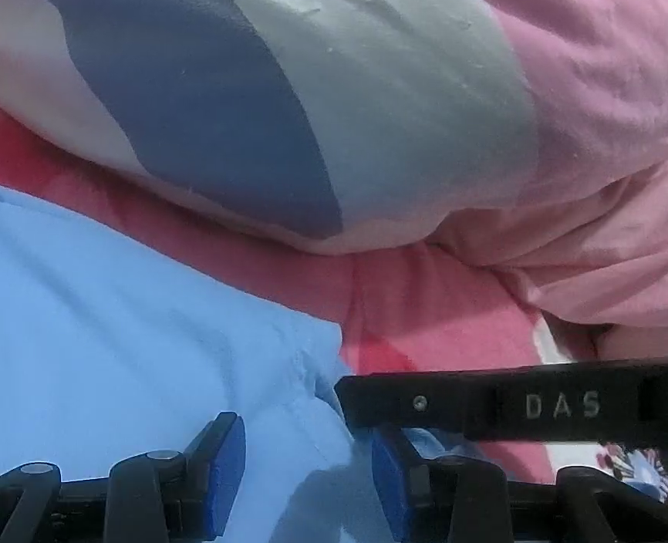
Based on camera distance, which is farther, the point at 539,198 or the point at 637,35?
the point at 539,198

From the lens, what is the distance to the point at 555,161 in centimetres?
19.6

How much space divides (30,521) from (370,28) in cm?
14.1

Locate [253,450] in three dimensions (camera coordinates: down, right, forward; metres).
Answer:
(0.050, -0.022, 0.155)

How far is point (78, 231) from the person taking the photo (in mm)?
160

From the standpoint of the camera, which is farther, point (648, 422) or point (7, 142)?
point (7, 142)

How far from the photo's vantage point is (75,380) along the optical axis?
126 millimetres

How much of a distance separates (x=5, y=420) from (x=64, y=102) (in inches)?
4.30

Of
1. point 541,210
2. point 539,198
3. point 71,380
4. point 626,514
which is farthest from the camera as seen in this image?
point 541,210

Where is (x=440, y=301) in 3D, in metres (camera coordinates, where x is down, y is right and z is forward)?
(0.016, 0.057, 0.306)

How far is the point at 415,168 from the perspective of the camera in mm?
183

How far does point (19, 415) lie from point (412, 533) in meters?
0.08

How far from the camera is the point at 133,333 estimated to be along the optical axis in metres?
0.15

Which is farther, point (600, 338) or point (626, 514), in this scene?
point (600, 338)

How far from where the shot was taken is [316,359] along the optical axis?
194 millimetres

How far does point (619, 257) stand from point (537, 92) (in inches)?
9.81

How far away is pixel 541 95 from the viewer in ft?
0.55

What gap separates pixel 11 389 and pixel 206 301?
0.07 meters

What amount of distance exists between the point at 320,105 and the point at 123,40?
0.06 meters

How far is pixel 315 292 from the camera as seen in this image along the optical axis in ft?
0.76

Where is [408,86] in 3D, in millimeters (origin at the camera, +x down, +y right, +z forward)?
(-53, 22, 160)

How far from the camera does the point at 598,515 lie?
7.5 cm

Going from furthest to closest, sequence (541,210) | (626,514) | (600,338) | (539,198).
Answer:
(600,338) > (541,210) > (539,198) > (626,514)
